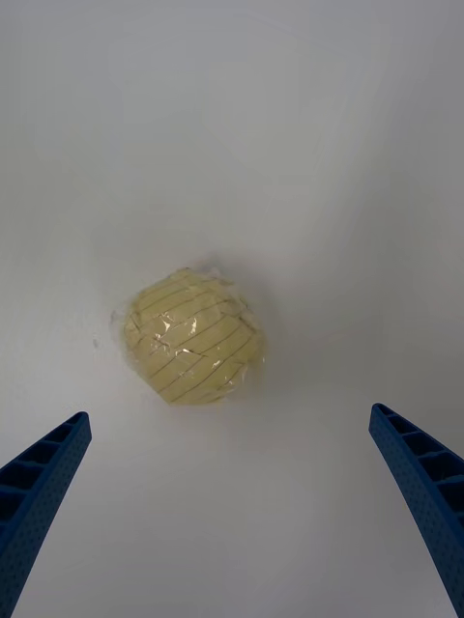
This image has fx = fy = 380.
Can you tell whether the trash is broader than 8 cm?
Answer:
No
